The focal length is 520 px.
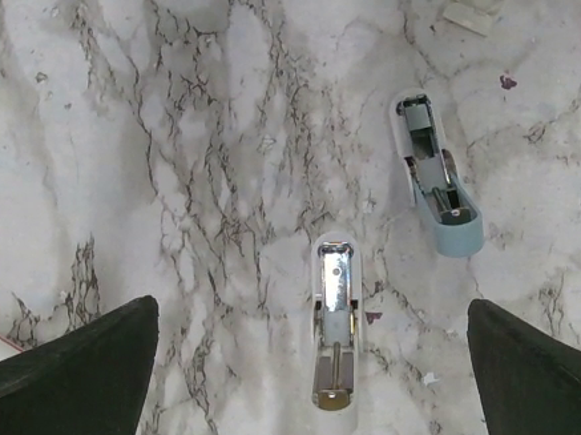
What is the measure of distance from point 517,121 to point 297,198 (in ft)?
0.434

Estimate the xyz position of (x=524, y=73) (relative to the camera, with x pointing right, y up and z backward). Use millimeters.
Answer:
(133, 82, -289)

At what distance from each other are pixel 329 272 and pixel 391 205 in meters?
0.053

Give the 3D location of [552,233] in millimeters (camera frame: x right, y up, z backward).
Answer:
(145, -9, -277)

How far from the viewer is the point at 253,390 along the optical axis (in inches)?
11.49

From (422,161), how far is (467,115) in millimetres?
48

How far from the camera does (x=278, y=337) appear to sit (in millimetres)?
293

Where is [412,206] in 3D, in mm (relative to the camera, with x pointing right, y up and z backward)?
(69, 6, -288)

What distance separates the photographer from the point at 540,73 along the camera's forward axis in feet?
0.944

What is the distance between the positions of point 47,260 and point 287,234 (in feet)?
0.475

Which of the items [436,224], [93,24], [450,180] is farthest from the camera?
[93,24]

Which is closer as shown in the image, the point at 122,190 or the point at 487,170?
the point at 487,170

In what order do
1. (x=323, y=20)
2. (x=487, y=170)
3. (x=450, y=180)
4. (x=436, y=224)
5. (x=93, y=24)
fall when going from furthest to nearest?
(x=93, y=24)
(x=323, y=20)
(x=487, y=170)
(x=450, y=180)
(x=436, y=224)

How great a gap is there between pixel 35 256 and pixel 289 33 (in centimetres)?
20.0

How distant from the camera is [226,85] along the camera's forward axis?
315 mm

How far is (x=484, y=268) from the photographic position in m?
0.280

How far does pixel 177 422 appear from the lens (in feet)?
0.972

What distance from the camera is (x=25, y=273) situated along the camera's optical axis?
0.321 meters

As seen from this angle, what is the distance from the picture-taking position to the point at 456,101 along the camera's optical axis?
29.3 centimetres

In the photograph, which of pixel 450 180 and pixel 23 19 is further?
pixel 23 19

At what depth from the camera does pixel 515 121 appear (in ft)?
0.941

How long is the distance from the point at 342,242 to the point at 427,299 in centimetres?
5.7
